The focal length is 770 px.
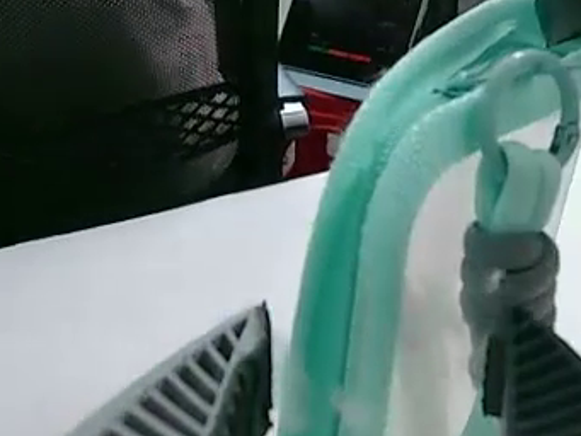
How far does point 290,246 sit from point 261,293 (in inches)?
1.72

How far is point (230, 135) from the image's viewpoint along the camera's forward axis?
805 mm

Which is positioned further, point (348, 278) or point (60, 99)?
point (60, 99)

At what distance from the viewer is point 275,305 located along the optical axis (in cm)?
41.9

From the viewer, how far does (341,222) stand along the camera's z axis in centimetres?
12.4

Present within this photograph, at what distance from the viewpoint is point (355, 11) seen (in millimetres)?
1370

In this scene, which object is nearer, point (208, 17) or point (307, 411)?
point (307, 411)

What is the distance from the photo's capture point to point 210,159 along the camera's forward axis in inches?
31.91

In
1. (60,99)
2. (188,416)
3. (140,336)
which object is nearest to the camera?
(188,416)

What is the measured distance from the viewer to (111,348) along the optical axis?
1.331 ft

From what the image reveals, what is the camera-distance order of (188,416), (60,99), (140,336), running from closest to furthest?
1. (188,416)
2. (140,336)
3. (60,99)

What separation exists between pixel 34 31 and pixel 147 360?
15.31 inches

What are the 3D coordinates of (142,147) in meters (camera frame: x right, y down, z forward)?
(-0.147, -0.070, 0.764)

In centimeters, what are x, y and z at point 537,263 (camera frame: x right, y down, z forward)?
(4.3, 0.8, 13.4)

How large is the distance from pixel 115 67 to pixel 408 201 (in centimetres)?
63.3

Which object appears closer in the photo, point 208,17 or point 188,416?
point 188,416

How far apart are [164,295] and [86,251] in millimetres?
71

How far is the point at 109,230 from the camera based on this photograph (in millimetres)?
491

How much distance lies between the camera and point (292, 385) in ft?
0.44

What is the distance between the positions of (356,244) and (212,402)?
3.4cm

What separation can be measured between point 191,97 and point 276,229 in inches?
13.06

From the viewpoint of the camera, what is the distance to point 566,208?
46.3 cm

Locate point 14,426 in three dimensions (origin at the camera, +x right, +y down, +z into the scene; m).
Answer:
(-0.128, 0.096, 0.371)
